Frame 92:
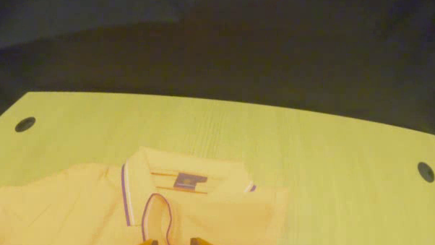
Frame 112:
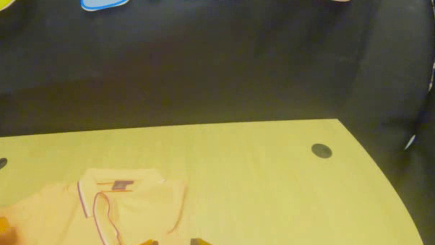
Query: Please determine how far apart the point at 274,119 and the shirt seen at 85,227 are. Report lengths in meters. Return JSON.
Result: {"answer_m": 0.559}
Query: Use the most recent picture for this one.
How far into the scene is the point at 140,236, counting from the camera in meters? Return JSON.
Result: {"answer_m": 0.308}
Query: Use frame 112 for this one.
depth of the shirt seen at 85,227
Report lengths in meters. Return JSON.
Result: {"answer_m": 0.304}
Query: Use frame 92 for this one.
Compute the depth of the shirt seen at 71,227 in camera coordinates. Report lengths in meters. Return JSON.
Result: {"answer_m": 0.215}
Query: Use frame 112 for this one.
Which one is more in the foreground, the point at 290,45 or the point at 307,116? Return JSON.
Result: {"answer": "point at 290,45"}
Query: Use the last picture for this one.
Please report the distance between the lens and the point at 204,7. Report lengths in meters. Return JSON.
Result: {"answer_m": 0.429}
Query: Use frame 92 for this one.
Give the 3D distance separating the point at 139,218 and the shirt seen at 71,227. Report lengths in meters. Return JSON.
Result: {"answer_m": 0.095}
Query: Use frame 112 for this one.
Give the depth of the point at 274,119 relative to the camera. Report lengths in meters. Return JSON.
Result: {"answer_m": 0.654}
